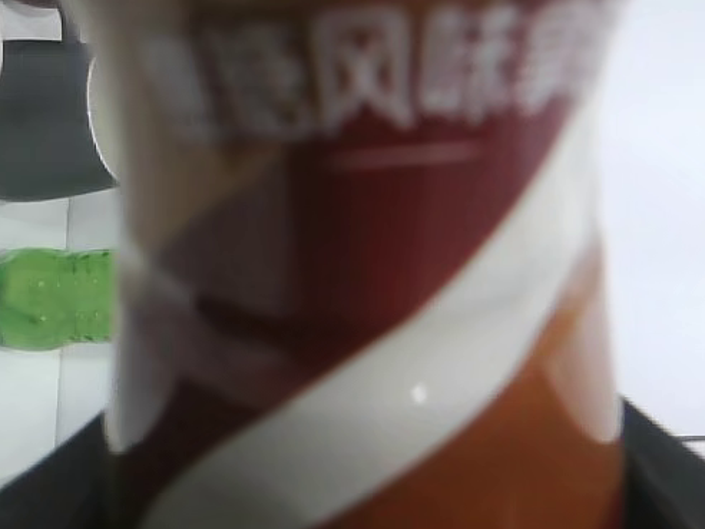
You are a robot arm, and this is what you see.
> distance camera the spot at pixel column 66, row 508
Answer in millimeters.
About 77 millimeters.
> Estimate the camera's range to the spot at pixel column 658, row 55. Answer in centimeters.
About 55.3 centimeters.
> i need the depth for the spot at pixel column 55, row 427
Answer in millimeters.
About 516 millimeters.
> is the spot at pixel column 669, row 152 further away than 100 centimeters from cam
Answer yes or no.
No.
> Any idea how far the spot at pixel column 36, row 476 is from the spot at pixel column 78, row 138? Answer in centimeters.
About 34.5 centimeters.
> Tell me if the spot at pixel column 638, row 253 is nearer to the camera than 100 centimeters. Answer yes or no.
Yes.
